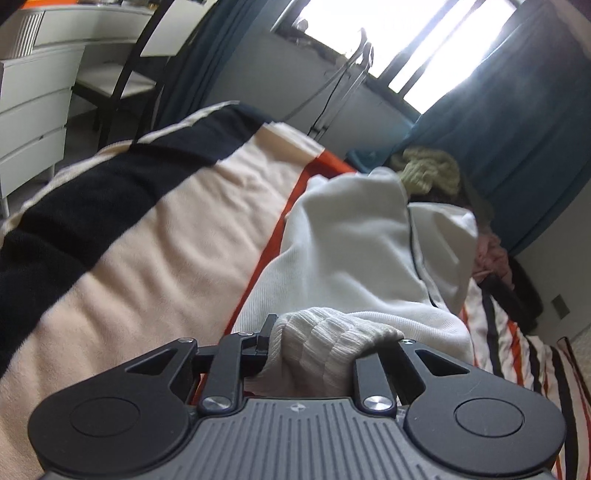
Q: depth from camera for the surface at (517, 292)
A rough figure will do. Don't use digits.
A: Sixty-one inches
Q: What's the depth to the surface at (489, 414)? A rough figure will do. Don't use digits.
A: Two inches
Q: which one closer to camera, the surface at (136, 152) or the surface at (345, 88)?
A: The surface at (136, 152)
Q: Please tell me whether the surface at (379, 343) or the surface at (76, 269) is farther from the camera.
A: The surface at (76, 269)
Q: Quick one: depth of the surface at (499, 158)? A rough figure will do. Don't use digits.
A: Fifty-six inches
